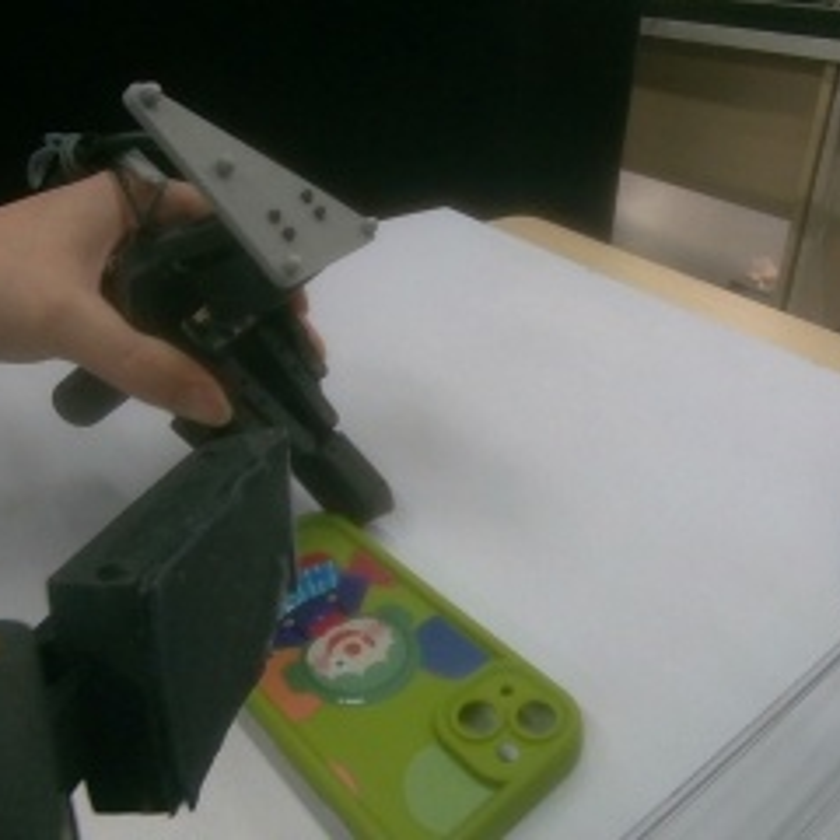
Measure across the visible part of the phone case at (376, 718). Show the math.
Actual size ≈ 7.5 cm
Endpoints: (319, 792), (460, 613)
Size in pixels = √((460 - 319)² + (792 - 613)²) = 228 px
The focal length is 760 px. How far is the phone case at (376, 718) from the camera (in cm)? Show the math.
Depth = focal length · actual size / size in pixels = 760 · 7.5 / 228 = 25.0 cm
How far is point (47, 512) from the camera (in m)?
0.333
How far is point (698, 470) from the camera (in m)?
0.373
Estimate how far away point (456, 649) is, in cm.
25.9
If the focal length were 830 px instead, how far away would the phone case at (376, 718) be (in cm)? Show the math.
Depth = focal length · actual size / size in pixels = 830 · 7.5 / 228 = 27.3 cm
